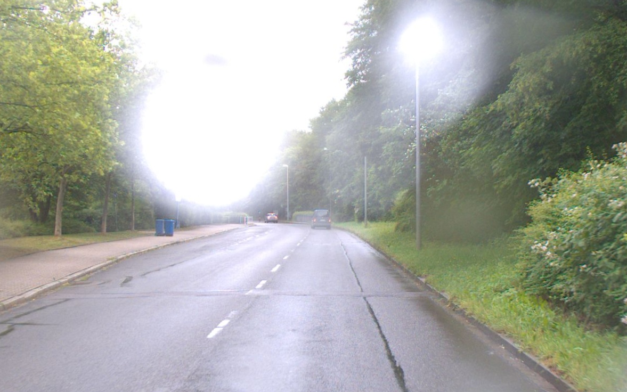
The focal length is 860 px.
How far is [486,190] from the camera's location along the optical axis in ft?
88.8

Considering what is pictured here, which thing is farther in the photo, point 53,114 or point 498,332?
point 53,114

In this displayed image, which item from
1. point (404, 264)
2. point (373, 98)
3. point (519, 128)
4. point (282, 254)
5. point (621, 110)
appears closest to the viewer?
point (621, 110)

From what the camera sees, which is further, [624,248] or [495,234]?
[495,234]

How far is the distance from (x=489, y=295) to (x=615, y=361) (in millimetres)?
5986

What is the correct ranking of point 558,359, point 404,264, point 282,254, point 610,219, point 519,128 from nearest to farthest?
point 558,359 → point 610,219 → point 519,128 → point 404,264 → point 282,254

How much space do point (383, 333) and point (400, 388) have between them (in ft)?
11.3

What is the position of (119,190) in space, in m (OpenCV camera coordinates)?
(-13.30, -0.34, 59.69)

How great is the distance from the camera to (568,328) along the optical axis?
9.04 meters

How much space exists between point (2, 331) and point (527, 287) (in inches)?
307

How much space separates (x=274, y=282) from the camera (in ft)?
61.8

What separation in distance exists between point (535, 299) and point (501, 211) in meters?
15.2

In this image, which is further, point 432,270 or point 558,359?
point 432,270

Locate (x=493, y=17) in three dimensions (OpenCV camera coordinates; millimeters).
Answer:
(4524, -4300, 21573)

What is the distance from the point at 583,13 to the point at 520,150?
13.3ft

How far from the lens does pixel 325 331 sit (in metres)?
11.0

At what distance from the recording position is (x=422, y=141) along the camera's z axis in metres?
29.1

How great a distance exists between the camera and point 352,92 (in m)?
37.5

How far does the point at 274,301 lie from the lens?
1455 cm

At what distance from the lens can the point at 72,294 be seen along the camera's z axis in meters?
17.0

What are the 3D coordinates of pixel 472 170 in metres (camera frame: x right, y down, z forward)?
(5.10, -0.79, 27.35)

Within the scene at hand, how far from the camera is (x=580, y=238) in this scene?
906cm

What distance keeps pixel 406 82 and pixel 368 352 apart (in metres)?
25.3
